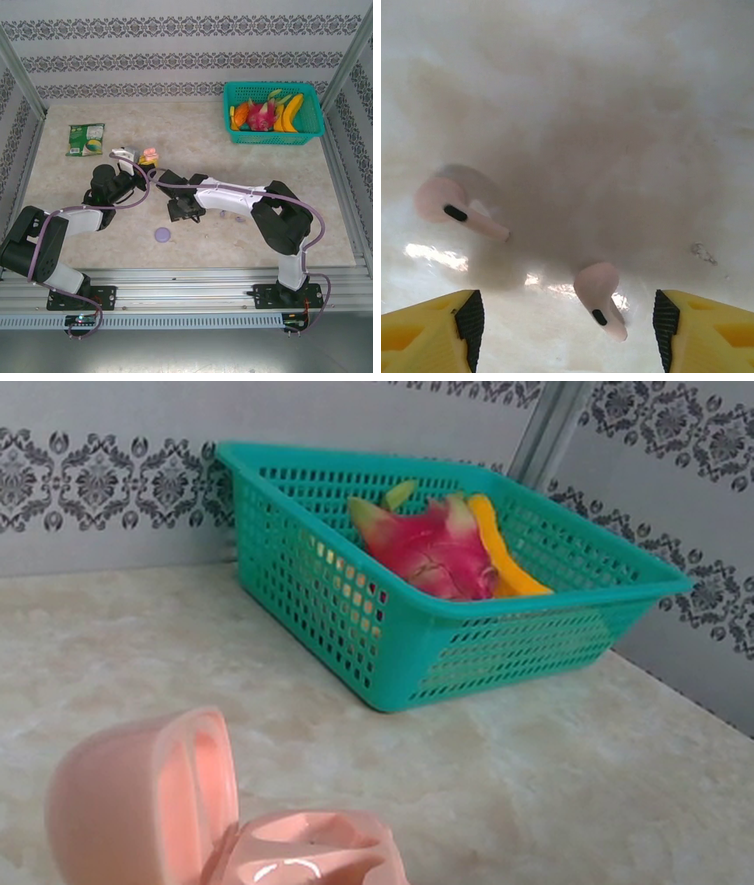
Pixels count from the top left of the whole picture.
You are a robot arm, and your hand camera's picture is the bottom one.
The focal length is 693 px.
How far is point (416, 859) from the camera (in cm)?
36.6
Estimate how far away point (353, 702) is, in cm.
47.7
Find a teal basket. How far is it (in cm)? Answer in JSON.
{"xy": [463, 656], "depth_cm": 45.9}
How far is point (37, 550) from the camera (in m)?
0.491
